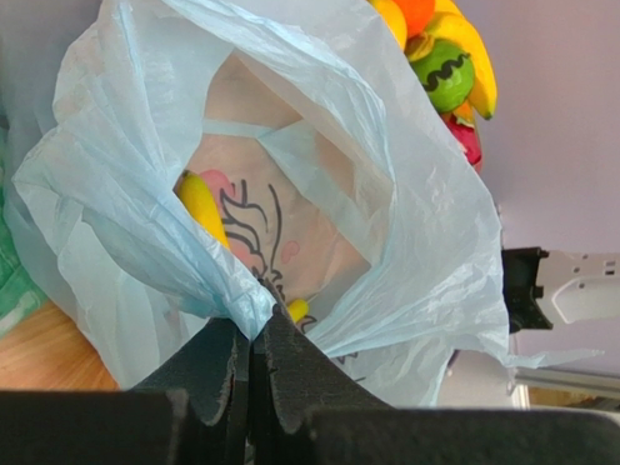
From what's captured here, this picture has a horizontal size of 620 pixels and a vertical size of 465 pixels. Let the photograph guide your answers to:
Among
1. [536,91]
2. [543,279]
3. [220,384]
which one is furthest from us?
[536,91]

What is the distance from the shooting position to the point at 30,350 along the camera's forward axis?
0.296 metres

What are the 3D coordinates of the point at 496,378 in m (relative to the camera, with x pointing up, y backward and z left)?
(-0.230, -0.888, -0.293)

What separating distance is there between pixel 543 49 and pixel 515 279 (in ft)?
1.343

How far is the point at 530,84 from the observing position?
83.7cm

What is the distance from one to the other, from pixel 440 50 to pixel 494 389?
1.800 ft

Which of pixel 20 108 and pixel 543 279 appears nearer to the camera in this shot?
pixel 20 108

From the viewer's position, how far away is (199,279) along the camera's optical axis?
0.378 feet

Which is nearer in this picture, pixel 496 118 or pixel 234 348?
pixel 234 348

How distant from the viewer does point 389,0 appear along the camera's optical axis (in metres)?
0.513

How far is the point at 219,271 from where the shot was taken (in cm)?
11.4

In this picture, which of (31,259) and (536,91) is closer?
(31,259)

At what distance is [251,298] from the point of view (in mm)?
114

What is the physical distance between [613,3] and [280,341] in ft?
2.765

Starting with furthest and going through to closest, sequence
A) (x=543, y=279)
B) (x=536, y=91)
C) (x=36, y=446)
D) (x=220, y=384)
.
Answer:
(x=536, y=91), (x=543, y=279), (x=220, y=384), (x=36, y=446)

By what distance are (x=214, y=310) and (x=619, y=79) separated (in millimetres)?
830

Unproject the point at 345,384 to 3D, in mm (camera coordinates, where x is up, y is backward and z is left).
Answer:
(-23, -83, -5)

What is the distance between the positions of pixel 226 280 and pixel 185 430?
0.257 ft

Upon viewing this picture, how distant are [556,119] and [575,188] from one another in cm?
10.7

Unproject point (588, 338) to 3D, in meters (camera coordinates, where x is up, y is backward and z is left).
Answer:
(-0.167, -0.897, -0.436)

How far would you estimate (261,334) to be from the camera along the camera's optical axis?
104 millimetres

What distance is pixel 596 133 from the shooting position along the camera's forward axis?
810 mm

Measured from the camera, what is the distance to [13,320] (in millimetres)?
264
